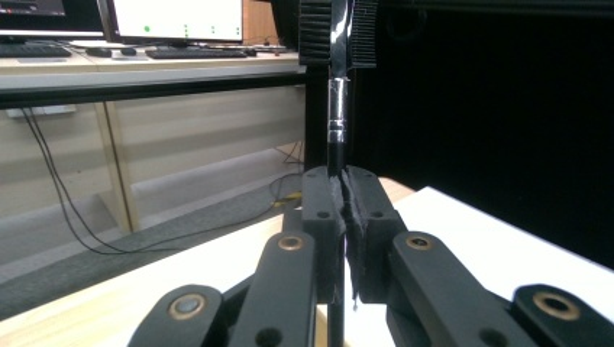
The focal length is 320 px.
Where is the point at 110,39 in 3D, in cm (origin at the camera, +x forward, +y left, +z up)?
(131.0, 82.7, 56.4)

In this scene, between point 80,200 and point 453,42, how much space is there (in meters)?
1.54

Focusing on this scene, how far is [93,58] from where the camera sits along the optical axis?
1125 millimetres

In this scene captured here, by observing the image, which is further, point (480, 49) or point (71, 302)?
point (480, 49)

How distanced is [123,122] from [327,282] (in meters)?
1.35

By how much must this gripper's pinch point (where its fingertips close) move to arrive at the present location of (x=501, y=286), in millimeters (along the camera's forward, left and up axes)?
(258, -222, -128)

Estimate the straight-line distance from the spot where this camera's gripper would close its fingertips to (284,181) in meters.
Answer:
1.91

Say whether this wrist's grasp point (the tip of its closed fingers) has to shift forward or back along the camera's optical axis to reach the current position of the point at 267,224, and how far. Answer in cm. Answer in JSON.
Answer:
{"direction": "forward", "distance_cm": 36.6}

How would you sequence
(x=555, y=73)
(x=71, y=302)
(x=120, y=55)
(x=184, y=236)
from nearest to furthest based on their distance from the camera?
1. (x=71, y=302)
2. (x=555, y=73)
3. (x=120, y=55)
4. (x=184, y=236)

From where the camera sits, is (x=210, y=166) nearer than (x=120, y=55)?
No

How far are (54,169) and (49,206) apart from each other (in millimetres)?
142

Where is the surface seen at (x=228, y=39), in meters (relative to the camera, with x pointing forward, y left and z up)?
(1.629, 0.413, 0.698)

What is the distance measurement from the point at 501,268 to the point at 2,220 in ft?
4.76

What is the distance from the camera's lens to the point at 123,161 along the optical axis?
1.25 metres

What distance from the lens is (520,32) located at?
804 mm

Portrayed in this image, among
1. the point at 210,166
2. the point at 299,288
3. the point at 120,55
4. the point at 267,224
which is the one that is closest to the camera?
the point at 299,288

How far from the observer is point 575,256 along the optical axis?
431mm

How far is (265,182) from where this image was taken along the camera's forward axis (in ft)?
6.53

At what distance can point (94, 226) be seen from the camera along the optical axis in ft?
4.46

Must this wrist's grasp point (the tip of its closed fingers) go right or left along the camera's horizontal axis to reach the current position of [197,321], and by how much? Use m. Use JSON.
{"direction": "left", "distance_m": 0.028}

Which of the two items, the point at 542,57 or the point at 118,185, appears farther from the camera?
the point at 118,185

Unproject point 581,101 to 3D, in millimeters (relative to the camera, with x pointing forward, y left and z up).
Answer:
(738, -648, 170)

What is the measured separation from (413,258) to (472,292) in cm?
1.3

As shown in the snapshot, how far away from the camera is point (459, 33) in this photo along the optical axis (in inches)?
36.77

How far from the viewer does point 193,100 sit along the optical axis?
1.35 m

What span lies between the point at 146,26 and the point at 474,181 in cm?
145.7

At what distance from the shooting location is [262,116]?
5.399 ft
